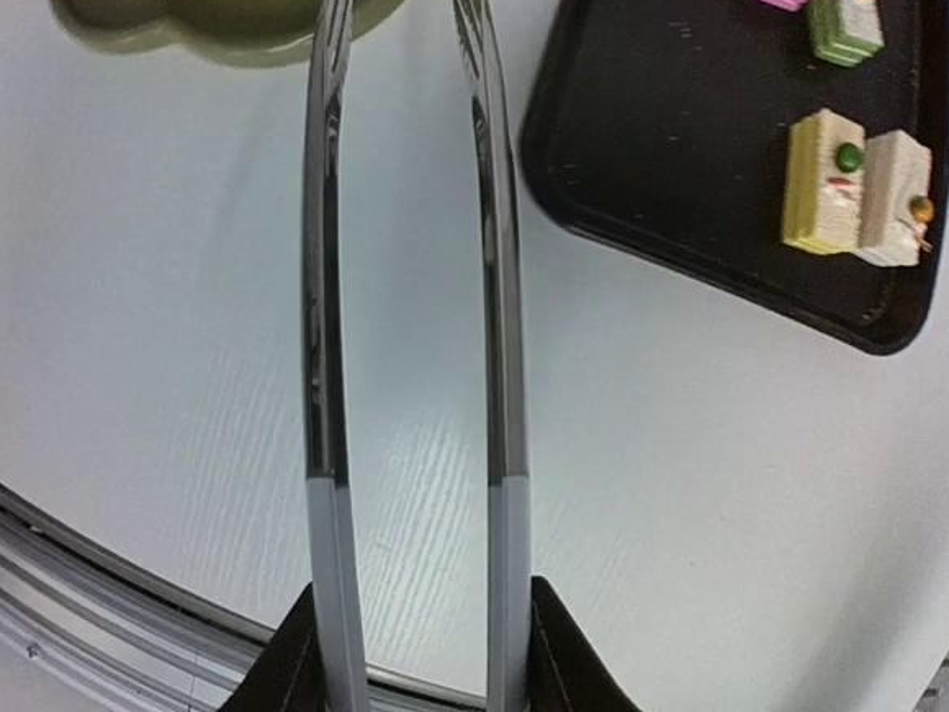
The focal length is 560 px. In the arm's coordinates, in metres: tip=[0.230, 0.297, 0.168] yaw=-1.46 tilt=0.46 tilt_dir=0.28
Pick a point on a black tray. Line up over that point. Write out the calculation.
Black tray: pixel (678, 81)
Where the gripper would land: (457, 428)
Gap right in the image ≈ 0.115 m
Gap up in the image ≈ 0.171 m
Image right, in the arm's axes = (cos(yaw), sin(yaw)) = (cos(-1.46), sin(-1.46)) = (0.111, -0.994)
Image up, in the arm's axes = (-sin(yaw), cos(yaw)) = (0.994, 0.111)
Move = gap right × image right + gap up × image up = 0.115 × (0.111, -0.994) + 0.171 × (0.994, 0.111) = (0.183, -0.095) m
Goal = tip + move = (0.230, 0.297) + (0.183, -0.095) = (0.413, 0.202) m
Distance to move = √(0.183² + (-0.095)²) = 0.206 m
Already lined up (within 0.02 m)? 0.206 ≥ 0.02, so no
